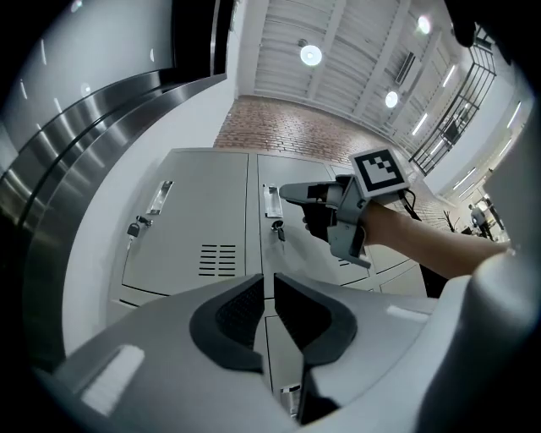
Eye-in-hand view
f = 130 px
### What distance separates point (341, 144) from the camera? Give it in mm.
1711 mm

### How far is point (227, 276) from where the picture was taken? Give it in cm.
20.8 cm

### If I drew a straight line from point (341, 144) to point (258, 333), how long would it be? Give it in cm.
232.9 cm

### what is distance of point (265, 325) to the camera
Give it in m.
0.176 m

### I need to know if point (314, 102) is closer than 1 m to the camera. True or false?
false

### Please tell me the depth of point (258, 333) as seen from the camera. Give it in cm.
16.6 cm

